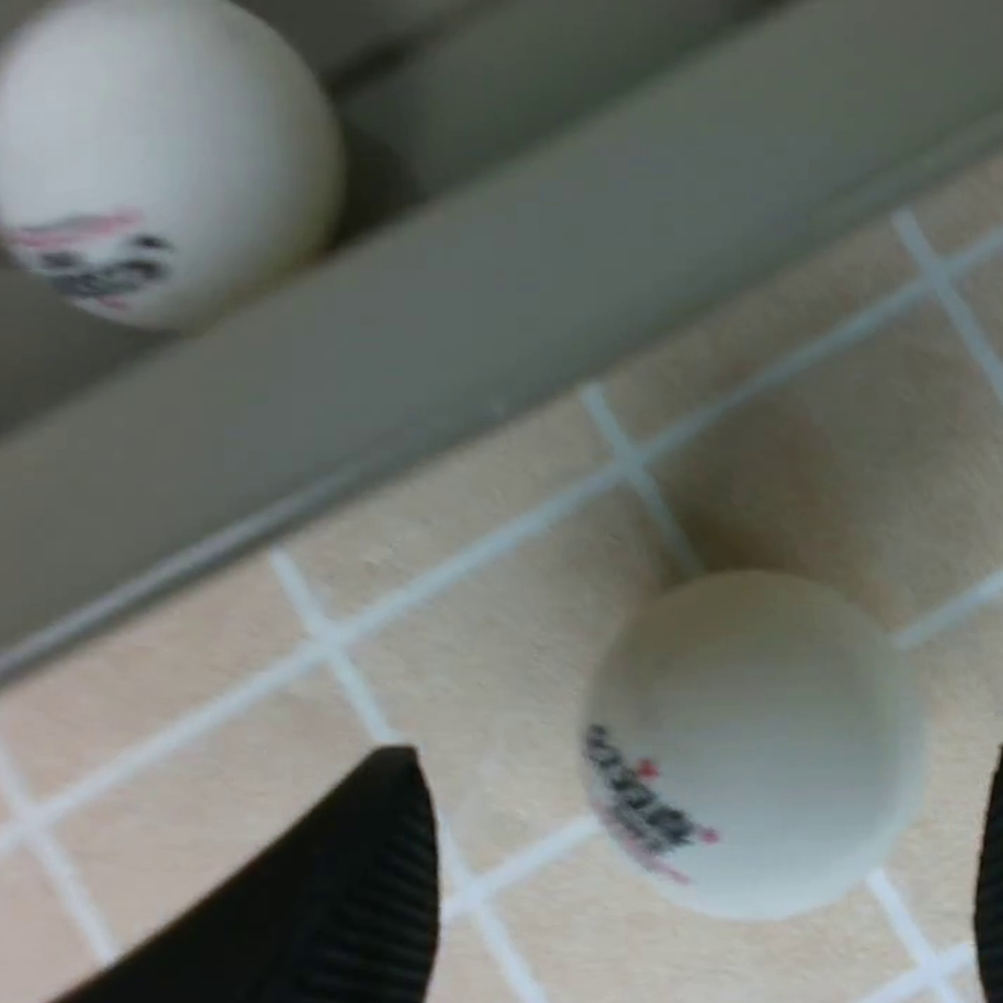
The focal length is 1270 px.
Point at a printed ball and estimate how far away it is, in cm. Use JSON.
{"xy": [752, 749], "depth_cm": 12.6}
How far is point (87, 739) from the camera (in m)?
0.17
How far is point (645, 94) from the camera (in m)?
0.07
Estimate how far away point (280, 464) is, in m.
0.07
